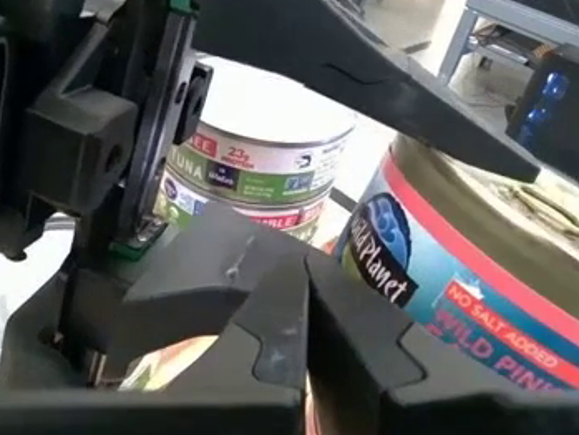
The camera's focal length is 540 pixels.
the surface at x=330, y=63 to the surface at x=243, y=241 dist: 0.060 m.
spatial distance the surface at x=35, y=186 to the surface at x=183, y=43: 0.045 m.
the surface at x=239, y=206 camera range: 0.218 m.
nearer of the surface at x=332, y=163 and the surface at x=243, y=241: The surface at x=243, y=241.
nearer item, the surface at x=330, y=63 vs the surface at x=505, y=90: The surface at x=330, y=63.
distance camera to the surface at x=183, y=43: 0.120 m.
